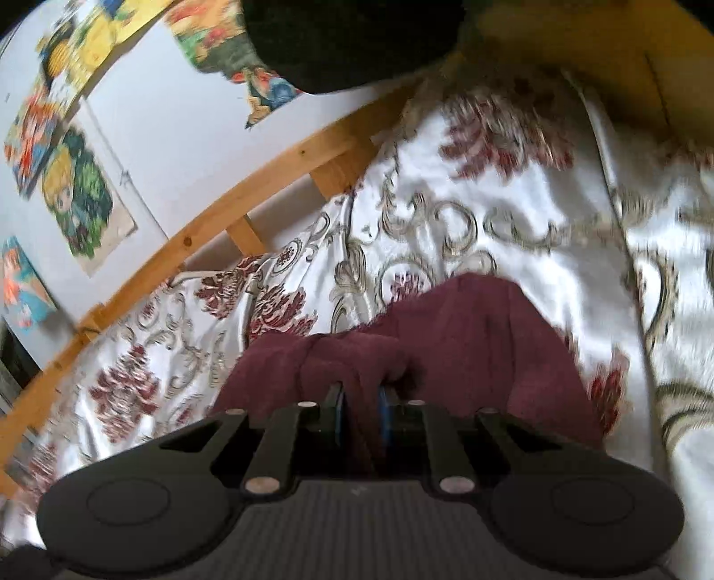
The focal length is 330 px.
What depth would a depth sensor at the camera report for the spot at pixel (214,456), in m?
0.063
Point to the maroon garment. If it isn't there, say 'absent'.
(482,339)
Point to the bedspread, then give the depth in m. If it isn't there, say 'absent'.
(446,214), 0.278 m
